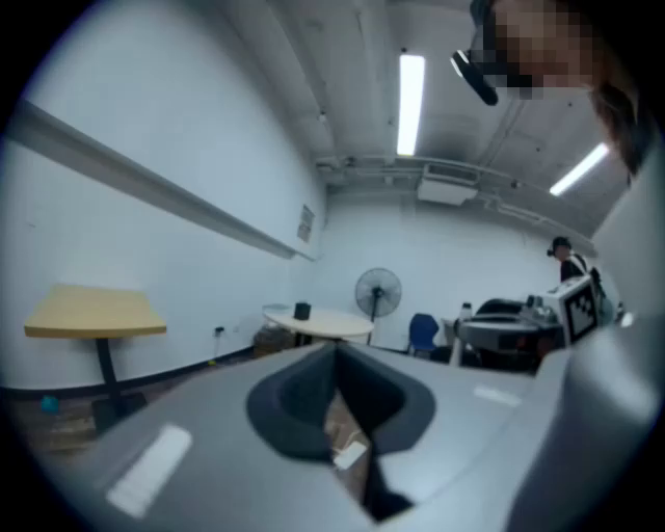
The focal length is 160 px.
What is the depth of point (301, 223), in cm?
233.9
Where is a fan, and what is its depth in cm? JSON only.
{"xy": [377, 287], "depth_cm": 244.6}
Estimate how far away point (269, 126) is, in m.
1.294
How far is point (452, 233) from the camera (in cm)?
245.7
